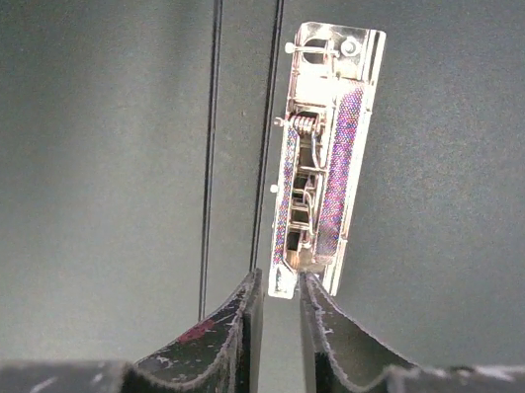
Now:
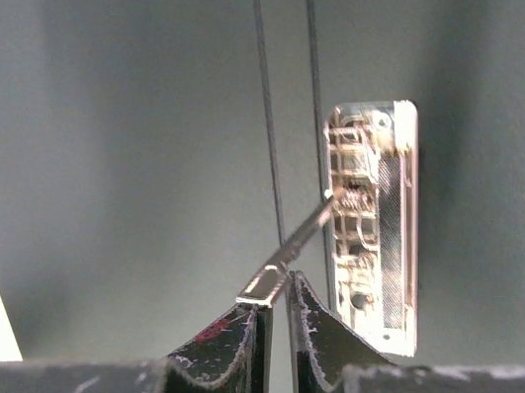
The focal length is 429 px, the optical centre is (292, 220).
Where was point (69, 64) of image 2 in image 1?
out of view
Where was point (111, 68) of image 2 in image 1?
out of view
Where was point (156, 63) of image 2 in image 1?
out of view
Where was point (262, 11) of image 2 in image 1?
out of view
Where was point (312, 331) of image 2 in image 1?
on the gripper
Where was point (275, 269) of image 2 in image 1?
moved
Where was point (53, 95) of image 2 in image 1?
out of view
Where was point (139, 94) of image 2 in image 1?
out of view
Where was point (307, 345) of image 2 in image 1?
on the gripper
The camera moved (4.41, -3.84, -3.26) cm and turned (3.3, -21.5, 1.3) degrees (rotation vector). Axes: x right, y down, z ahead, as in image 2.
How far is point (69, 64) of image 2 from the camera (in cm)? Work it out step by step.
Match in image 1: out of view, so can't triangulate
Depth ~ 20.5 cm
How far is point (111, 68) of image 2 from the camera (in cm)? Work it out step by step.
Match in image 1: out of view, so can't triangulate
Depth ~ 19.5 cm
